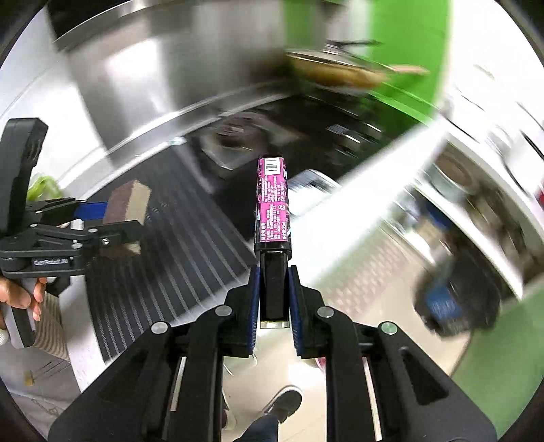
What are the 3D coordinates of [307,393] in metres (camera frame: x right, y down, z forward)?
(0.163, 0.783, 0.698)

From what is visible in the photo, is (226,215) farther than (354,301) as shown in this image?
No

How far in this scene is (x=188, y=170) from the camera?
417mm

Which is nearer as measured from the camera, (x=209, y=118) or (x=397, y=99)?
(x=209, y=118)

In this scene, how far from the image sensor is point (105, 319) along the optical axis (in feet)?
0.737

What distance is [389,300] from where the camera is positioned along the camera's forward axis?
93.9 centimetres

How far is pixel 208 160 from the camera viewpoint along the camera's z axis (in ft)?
1.359

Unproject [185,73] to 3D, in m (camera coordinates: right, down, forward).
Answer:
(-0.235, -0.399, 0.430)

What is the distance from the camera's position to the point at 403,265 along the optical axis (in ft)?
3.436

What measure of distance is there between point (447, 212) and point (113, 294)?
1214mm

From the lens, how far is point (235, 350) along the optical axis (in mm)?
62

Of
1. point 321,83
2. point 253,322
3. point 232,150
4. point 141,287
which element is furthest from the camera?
point 321,83

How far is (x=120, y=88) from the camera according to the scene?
341 millimetres

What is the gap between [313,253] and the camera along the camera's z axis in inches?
11.33

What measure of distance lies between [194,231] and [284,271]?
0.792 feet

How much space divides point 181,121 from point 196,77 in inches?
5.42

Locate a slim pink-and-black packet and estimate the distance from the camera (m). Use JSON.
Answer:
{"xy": [273, 201], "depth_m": 0.139}

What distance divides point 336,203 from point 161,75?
0.531 meters
